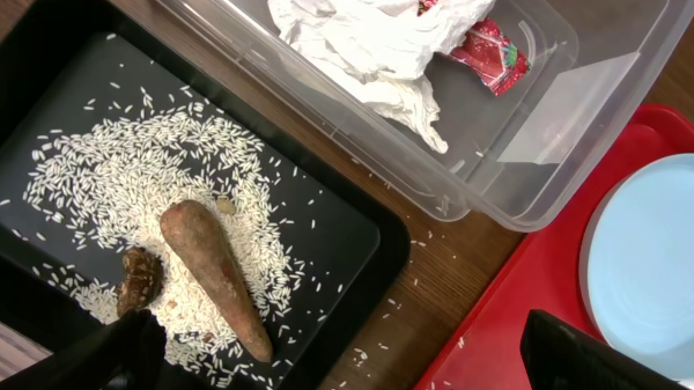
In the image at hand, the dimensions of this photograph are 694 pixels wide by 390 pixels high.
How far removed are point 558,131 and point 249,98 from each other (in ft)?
0.666

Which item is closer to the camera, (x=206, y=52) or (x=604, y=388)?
(x=604, y=388)

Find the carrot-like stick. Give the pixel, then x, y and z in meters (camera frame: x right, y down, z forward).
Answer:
(222, 276), at (-0.080, 0.052, 0.240)

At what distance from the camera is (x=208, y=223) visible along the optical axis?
0.785 feet

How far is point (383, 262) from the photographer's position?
0.907 ft

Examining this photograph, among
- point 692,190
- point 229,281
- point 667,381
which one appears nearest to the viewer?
point 667,381

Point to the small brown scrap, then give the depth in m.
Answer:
(140, 276), 0.237 m

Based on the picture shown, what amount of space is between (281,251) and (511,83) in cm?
21.0

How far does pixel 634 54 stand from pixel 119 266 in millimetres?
346

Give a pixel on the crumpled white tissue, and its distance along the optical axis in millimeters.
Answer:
(366, 45), 252 millimeters

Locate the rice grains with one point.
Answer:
(124, 185)

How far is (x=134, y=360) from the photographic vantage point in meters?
0.083

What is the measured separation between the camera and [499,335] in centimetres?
30.1

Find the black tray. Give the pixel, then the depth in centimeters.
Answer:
(354, 237), 28.1 centimeters

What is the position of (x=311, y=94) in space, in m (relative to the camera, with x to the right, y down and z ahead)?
(-0.025, -0.070, 0.264)

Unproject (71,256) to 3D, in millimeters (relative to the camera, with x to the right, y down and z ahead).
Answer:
(-187, 42, 250)

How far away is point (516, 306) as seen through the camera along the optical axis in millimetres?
303

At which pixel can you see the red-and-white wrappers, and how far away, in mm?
(488,45), 273 mm

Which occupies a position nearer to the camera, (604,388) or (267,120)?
(604,388)

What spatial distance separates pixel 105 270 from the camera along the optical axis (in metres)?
0.253

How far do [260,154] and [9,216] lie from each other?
0.557ft

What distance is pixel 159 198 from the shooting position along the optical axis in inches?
10.12

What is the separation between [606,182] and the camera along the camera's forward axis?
1.028ft
